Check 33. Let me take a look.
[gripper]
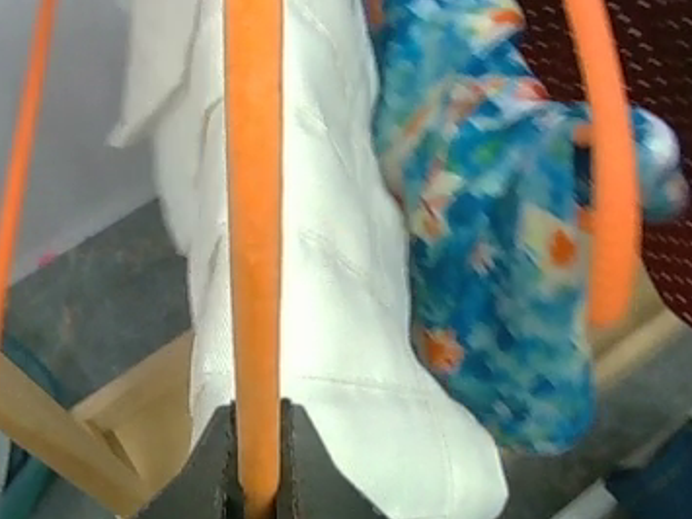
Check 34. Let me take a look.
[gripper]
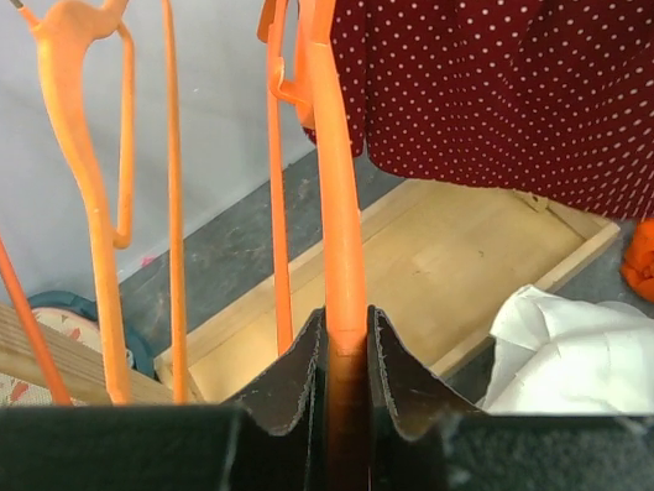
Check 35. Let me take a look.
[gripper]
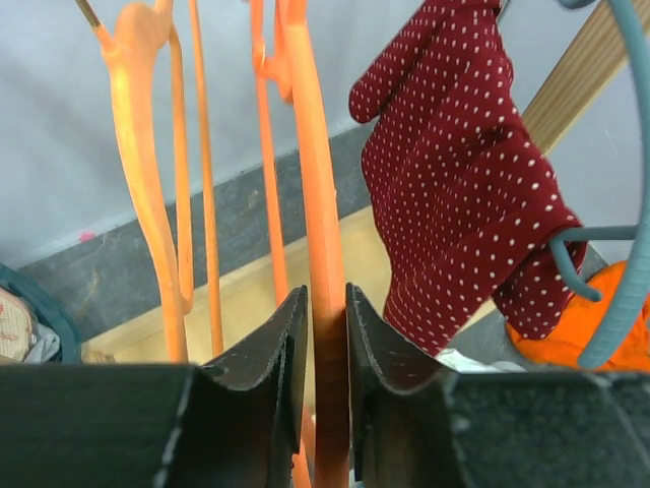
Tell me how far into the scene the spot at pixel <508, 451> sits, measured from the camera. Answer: ~1.2 inches.
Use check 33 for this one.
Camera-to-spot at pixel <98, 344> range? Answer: ~27.4 inches.
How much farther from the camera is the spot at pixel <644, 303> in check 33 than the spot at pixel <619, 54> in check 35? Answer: 13.5 inches.
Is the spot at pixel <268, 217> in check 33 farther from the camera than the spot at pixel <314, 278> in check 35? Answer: No.
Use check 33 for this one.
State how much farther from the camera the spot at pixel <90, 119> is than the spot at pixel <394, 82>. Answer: ~13.9 inches.
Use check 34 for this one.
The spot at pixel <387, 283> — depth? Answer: ~25.9 inches.
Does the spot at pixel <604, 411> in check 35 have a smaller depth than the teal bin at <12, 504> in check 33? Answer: Yes.
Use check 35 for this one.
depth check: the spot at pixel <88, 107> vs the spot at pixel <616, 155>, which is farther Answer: The spot at pixel <616, 155>.
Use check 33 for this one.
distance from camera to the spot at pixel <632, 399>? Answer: ~25.1 inches.
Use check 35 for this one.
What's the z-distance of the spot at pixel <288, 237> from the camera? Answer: ~25.9 inches.
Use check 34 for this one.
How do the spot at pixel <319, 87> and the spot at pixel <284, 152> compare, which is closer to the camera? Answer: The spot at pixel <319, 87>.
